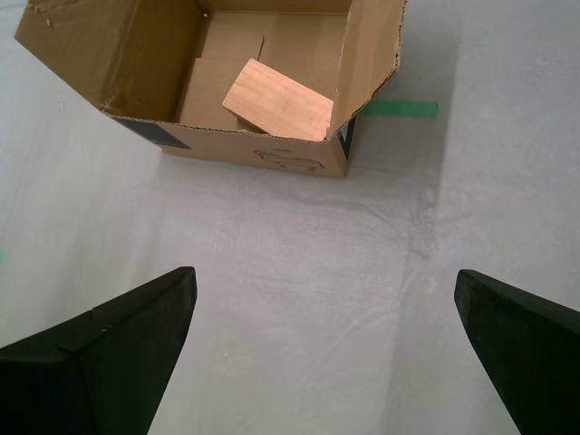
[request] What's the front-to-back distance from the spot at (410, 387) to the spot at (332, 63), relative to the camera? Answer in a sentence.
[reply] Relative to the camera, the spot at (332, 63) is deeper than the spot at (410, 387) by 3.1 inches.
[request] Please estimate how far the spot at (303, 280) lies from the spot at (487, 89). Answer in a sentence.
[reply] Going straight from the spot at (303, 280) to the spot at (487, 89) covers 10.7 inches.
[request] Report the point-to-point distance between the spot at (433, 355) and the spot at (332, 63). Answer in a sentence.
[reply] The spot at (332, 63) lies at a distance from the spot at (433, 355) of about 12.7 inches.
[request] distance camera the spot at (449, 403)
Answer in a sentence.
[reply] The spot at (449, 403) has a depth from the camera of 12.2 inches.
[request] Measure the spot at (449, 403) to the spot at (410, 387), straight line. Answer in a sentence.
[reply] Taking depth into account, the spot at (449, 403) and the spot at (410, 387) are 1.4 inches apart.
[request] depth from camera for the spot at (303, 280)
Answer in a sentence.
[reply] Relative to the camera, the spot at (303, 280) sits at a depth of 14.2 inches.
